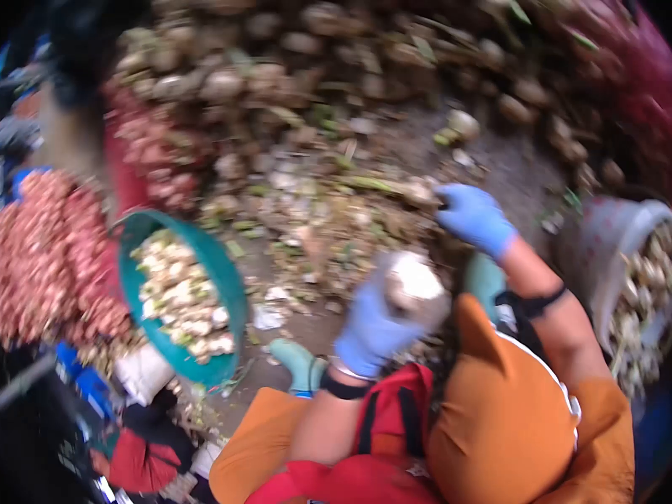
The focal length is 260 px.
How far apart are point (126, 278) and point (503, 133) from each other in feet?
3.626

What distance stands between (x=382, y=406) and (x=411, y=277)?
0.261m

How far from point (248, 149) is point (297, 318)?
1.415 feet

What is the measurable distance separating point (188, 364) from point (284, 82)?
831mm

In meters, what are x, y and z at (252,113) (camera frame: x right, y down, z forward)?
(-0.145, -0.242, 0.386)

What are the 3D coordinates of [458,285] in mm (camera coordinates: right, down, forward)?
(243, 67, 469)

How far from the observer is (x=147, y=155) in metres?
0.429

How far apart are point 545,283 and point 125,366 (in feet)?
5.082

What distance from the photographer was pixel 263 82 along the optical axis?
29.6cm

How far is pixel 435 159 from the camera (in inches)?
17.59

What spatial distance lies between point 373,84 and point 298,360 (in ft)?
2.198

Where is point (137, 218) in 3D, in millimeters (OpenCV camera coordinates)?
(-700, -121, 708)

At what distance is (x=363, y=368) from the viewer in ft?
0.889

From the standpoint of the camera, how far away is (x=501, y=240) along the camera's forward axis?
0.959 ft

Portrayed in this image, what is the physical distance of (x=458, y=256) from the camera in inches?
17.64

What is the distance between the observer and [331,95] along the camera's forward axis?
0.401 metres

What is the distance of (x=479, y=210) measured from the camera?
31.4 centimetres

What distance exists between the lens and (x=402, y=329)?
0.243 meters
